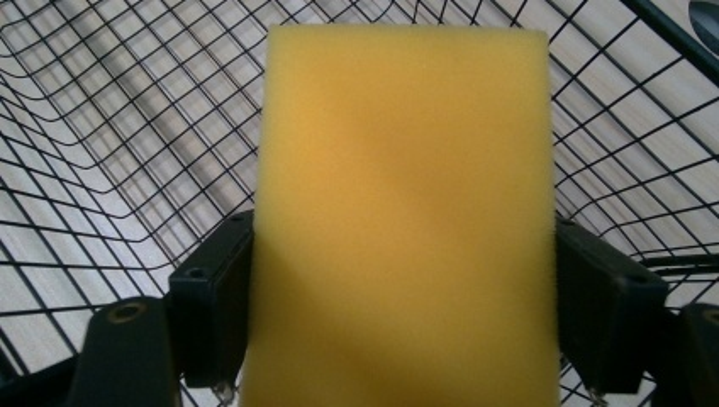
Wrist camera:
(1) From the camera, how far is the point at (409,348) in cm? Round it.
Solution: 8
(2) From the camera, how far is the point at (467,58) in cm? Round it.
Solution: 8
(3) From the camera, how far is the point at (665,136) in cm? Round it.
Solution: 16
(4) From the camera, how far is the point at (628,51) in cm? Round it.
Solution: 16
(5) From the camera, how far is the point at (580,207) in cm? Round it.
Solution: 15
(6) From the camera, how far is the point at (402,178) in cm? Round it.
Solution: 8
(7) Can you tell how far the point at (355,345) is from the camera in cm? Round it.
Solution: 8
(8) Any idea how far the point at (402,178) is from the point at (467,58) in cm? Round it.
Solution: 3
